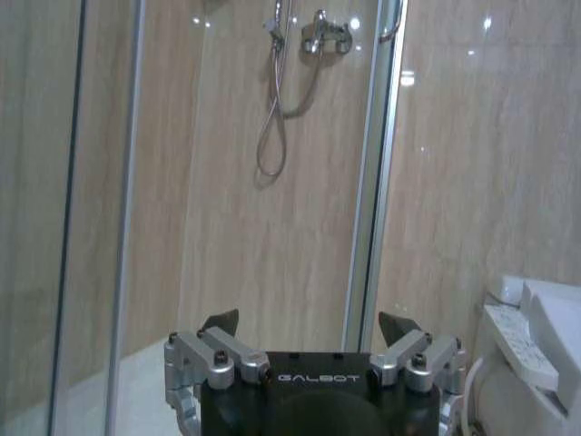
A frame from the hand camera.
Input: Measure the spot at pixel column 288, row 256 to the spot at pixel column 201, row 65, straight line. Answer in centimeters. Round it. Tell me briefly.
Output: Approximately 77 cm.
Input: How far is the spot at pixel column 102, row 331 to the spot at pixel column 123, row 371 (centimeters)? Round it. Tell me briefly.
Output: Somewhere around 15 cm.
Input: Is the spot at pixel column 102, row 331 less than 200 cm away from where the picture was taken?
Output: Yes
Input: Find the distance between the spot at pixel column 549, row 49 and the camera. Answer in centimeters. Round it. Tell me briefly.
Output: Estimated at 102 cm.
